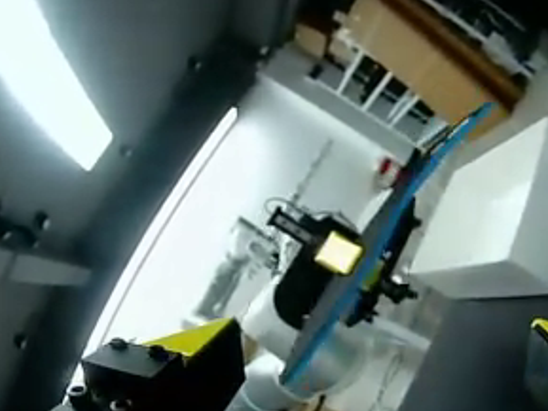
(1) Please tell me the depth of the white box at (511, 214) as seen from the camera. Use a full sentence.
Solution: Seen from the camera, the white box at (511, 214) lies at a depth of 0.58 metres.
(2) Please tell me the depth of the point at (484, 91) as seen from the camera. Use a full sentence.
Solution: Seen from the camera, the point at (484, 91) lies at a depth of 3.09 metres.
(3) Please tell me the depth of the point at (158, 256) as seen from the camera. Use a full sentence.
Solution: Seen from the camera, the point at (158, 256) lies at a depth of 4.97 metres.
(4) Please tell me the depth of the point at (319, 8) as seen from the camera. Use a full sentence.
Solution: Seen from the camera, the point at (319, 8) lies at a depth of 4.87 metres.
